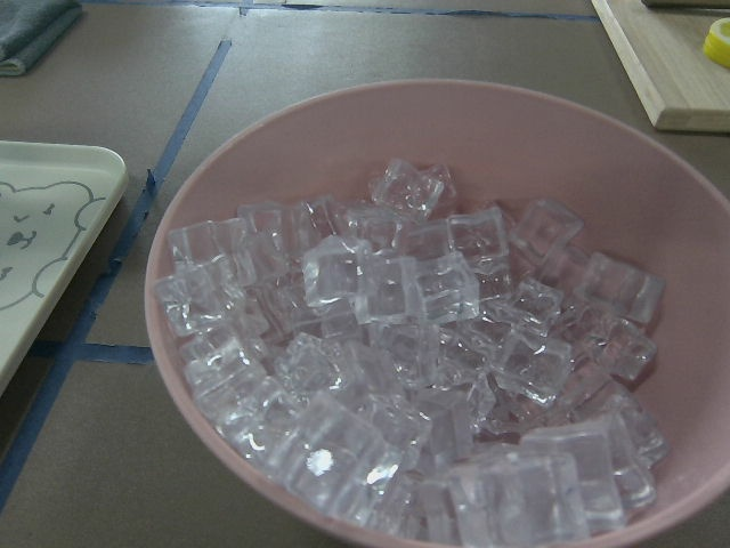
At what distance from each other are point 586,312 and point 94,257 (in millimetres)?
260

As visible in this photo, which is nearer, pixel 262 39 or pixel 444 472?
pixel 444 472

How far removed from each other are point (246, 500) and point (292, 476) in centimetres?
9.8

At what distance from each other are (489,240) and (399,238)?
0.132 feet

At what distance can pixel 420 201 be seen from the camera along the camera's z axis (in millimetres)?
252

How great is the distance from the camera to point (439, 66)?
17.33 inches

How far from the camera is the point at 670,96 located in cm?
38.2

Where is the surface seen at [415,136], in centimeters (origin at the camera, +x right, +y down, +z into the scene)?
(2.4, -6.7, 25.2)

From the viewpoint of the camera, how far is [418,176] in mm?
256

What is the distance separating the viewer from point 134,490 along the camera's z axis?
0.217 meters

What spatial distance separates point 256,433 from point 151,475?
10.2 centimetres

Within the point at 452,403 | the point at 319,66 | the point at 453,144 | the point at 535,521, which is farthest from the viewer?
the point at 319,66

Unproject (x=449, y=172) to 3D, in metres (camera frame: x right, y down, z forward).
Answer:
(0.041, -0.051, 0.261)

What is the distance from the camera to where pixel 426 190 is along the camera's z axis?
0.254 m

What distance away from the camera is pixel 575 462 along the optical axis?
146 millimetres

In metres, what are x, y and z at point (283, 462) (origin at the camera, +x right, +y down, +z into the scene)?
(-0.021, 0.048, 0.138)

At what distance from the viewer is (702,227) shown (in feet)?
0.651

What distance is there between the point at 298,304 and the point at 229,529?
0.092 m

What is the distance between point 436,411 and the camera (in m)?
0.182

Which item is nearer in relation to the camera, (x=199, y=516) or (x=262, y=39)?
(x=199, y=516)

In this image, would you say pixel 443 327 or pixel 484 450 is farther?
pixel 443 327

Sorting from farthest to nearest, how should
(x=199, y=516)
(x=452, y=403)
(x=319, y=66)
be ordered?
(x=319, y=66)
(x=199, y=516)
(x=452, y=403)

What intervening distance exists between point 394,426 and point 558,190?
0.140 m
